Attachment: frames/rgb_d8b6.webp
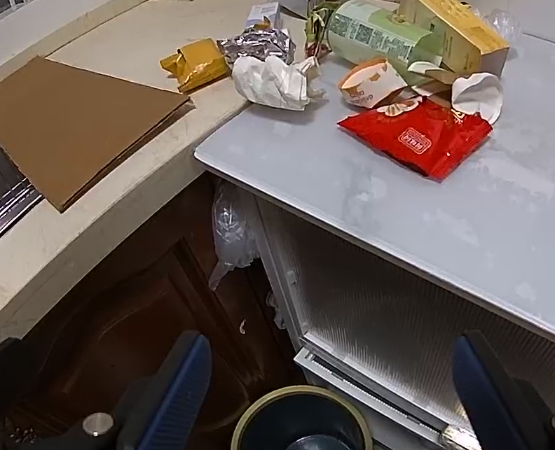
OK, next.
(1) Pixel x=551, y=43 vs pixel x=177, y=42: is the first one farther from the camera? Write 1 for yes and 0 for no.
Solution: 0
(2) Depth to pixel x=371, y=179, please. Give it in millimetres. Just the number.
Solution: 297
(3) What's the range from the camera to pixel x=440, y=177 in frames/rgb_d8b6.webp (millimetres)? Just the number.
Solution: 281
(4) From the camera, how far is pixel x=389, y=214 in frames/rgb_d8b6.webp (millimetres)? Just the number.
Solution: 272
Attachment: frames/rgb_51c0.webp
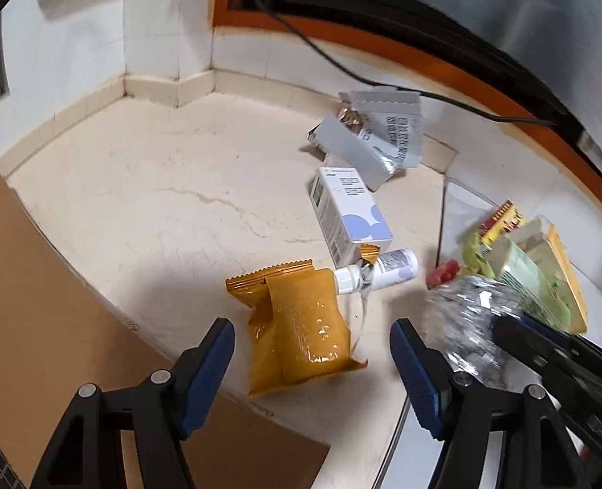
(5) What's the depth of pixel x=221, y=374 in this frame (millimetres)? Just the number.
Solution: 95
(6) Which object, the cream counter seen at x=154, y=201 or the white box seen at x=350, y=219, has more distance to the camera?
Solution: cream counter
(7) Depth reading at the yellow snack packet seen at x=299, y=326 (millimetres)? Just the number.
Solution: 138
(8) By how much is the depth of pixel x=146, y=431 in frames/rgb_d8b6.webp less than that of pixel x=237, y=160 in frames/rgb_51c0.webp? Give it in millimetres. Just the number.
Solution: 197
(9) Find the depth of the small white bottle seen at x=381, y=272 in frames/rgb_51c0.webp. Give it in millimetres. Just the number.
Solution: 178
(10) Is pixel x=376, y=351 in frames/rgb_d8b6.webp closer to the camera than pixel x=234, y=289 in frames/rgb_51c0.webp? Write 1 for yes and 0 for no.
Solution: 0
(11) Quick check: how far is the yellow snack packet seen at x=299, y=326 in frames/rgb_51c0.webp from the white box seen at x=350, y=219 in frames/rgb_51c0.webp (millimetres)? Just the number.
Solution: 86
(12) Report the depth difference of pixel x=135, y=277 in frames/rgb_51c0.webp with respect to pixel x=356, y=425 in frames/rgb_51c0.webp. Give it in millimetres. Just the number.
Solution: 37
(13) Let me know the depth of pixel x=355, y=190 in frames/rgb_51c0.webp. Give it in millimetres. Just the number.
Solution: 211
